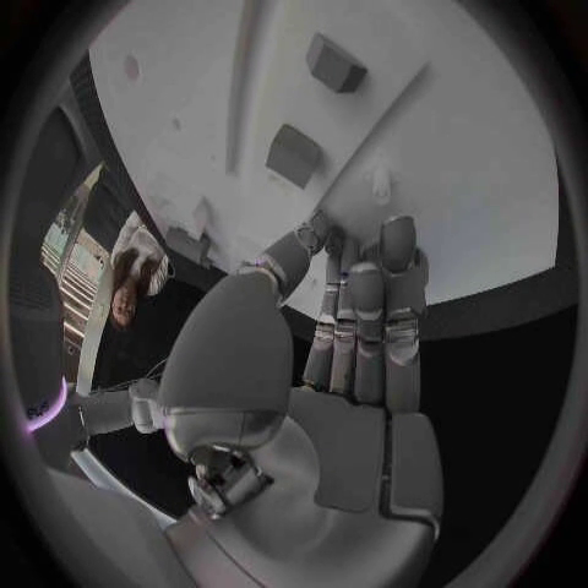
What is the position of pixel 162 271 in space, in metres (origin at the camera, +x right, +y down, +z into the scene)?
(-0.850, -0.125, 0.857)

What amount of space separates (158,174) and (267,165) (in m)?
0.137

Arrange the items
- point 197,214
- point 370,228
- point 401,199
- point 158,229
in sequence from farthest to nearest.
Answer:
1. point 158,229
2. point 197,214
3. point 370,228
4. point 401,199

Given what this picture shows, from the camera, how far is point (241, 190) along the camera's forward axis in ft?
0.397

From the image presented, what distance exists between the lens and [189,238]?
0.635ft

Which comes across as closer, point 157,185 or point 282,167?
point 282,167

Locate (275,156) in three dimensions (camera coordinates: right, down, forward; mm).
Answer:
(-10, -49, 63)

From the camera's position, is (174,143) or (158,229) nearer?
(174,143)

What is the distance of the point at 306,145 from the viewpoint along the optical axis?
0.214 ft

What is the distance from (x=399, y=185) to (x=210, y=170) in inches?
5.24

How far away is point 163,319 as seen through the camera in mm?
1074

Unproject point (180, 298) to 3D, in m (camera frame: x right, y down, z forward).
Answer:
(-0.895, 0.014, 1.114)

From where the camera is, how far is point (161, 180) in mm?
117

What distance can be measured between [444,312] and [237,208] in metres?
0.263

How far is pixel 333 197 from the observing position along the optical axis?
10.2cm

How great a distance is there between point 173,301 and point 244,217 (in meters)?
1.344

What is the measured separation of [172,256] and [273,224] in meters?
0.386

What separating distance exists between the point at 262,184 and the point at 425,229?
0.370 feet

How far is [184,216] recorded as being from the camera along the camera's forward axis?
148 millimetres

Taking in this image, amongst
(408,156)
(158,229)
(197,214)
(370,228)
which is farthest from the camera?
(158,229)

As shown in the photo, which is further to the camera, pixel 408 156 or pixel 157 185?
pixel 157 185

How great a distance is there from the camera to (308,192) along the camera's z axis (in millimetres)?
97

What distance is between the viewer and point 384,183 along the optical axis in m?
0.071
